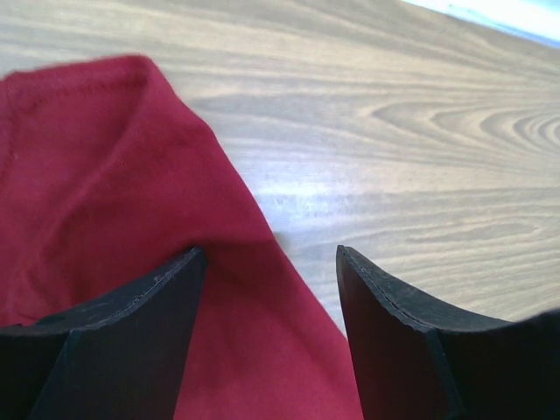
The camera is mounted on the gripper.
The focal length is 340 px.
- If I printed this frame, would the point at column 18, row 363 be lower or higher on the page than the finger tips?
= Lower
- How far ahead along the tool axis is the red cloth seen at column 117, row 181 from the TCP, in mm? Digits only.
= 12
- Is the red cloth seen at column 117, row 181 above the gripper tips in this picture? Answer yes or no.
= Yes
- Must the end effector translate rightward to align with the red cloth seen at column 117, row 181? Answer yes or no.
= No
